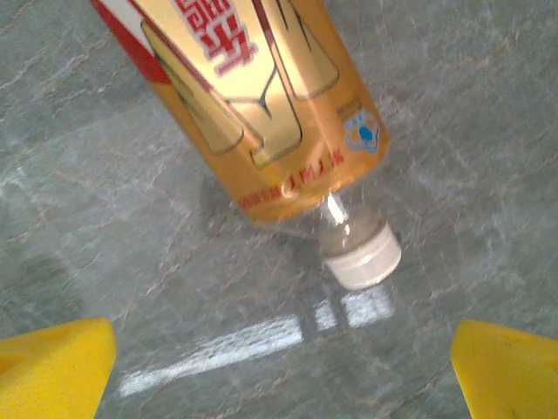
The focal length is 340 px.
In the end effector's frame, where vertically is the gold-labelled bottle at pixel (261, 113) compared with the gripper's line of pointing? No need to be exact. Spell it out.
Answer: five centimetres up
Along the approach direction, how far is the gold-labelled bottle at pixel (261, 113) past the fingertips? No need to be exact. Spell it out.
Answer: four centimetres
